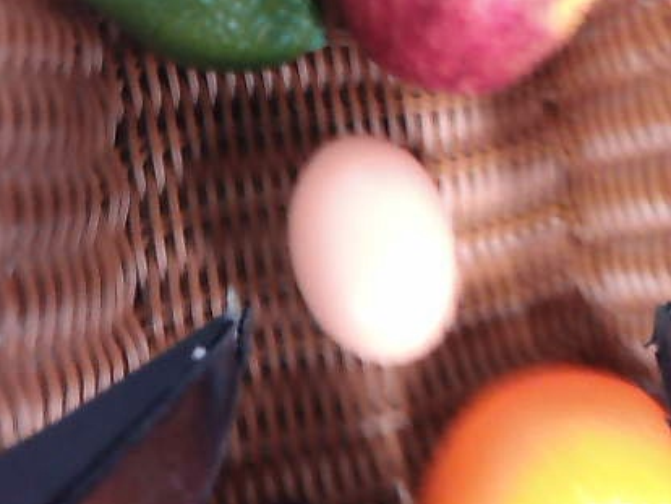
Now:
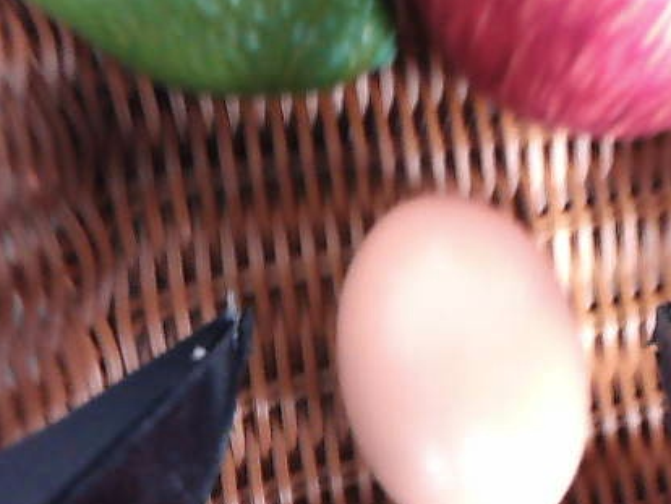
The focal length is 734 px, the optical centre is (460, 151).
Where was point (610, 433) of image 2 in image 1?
[486, 320]
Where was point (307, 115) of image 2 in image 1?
[264, 90]
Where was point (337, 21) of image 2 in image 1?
[286, 13]
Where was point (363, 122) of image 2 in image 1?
[305, 95]
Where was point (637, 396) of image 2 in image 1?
[504, 294]
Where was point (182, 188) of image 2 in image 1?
[177, 141]
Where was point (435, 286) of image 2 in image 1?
[351, 180]
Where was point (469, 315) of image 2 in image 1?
[373, 197]
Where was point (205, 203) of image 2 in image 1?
[193, 152]
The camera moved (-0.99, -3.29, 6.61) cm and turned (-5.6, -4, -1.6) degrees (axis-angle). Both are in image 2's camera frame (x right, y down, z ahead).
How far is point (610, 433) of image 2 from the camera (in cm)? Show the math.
In image 1: (486, 320)
Lens distortion: small
With the camera's turn undone = (486, 320) rotated by (5.6, 4, 1.6) degrees = (533, 248)
Parallax in y = 248 − 433 = -185 px
Pixels from centre = 248 − 151 = 97 px
Depth = (focal length × move down − pixels from centre × move ahead) ÷ parallax = (734 × (-3.29) − 97 × 6.61) ÷ (-185) = (-2414.86 − 641.17) ÷ (-185) = -3056.03 ÷ (-185) = 16.5 cm
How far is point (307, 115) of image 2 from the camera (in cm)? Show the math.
In image 1: (264, 90)
Lens distortion: small
With the camera's turn undone = (264, 90) rotated by (5.6, 4, 1.6) degrees = (319, 14)
Parallax in y = 14 − 115 = -101 px
Pixels from centre = 14 − 151 = -137 px
Depth = (focal length × move down − pixels from centre × move ahead) ÷ parallax = (734 × (-3.29) − (-137) × 6.61) ÷ (-101) = (-2414.86 − (-905.57)) ÷ (-101) = -1509.29 ÷ (-101) = 14.9 cm
